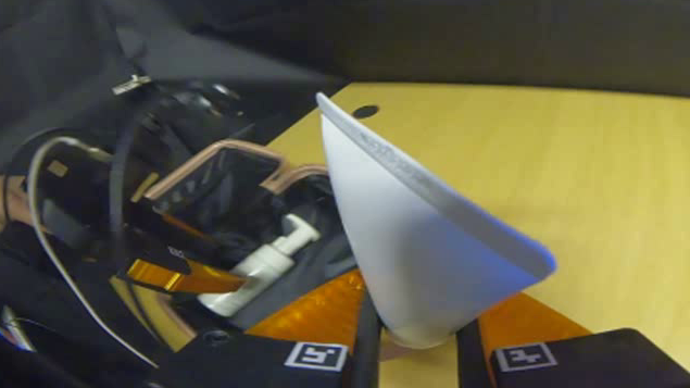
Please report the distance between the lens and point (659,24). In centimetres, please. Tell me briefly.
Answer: The camera is 21.5 cm from point (659,24).
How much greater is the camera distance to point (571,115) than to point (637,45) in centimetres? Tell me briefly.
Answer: 13.0 cm.
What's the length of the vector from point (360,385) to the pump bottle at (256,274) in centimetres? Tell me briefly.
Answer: Roughly 32.5 cm in a straight line.
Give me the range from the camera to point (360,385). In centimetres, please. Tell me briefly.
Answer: About 7.4 cm from the camera.
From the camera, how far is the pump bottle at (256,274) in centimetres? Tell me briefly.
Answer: Roughly 37.5 cm from the viewpoint.
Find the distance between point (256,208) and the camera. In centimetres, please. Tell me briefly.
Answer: The depth is 42.8 cm.
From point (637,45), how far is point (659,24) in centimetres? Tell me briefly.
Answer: roughly 6.1 cm
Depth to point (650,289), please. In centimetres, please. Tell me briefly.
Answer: It's roughly 19.6 cm from the lens.
